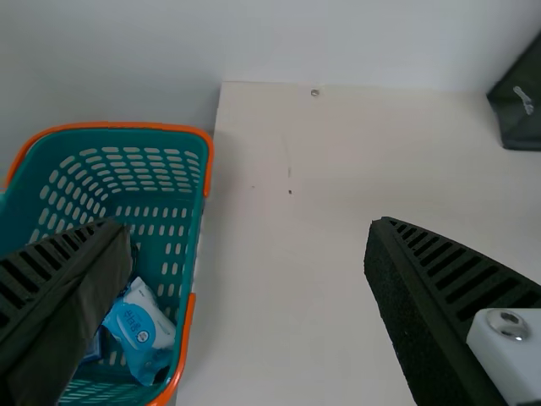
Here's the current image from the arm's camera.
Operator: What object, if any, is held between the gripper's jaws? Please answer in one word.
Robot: Nothing
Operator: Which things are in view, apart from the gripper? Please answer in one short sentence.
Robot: A teal basket with an orange rim containing a blue-and-white packet, a white surface, and part of a dark object are in view.
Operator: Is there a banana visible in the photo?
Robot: No, there is not.
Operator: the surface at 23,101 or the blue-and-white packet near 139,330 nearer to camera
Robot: the blue-and-white packet near 139,330
